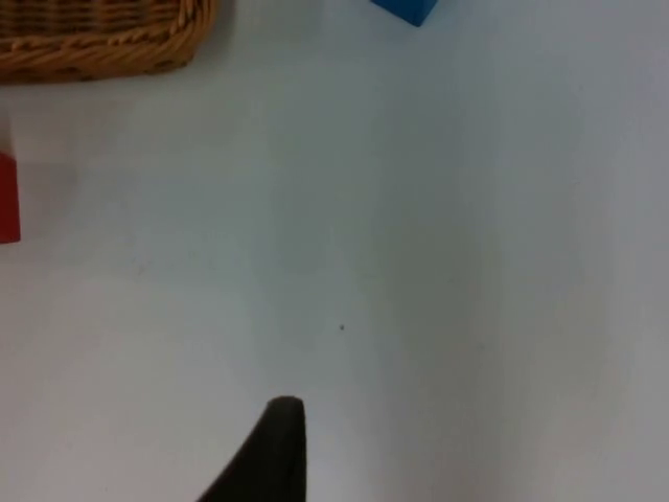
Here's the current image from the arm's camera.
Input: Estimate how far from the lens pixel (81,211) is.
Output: 14.0 in or so.
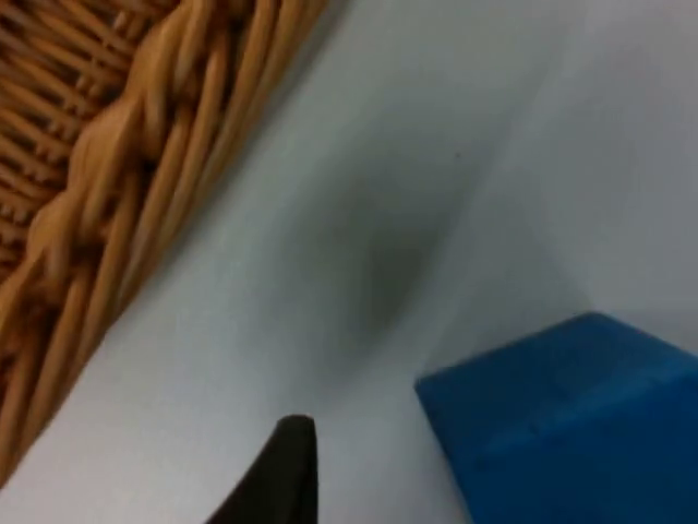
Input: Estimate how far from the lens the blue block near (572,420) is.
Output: 4.8 in or so.
